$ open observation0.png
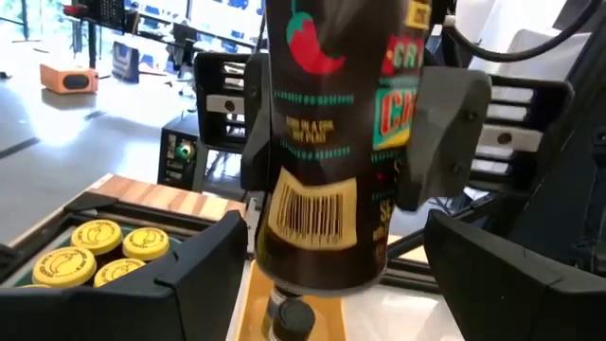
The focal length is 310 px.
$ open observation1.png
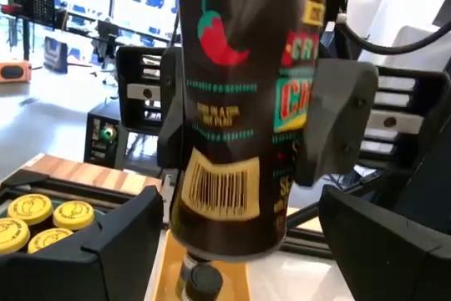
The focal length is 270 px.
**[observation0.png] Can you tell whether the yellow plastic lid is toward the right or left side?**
left

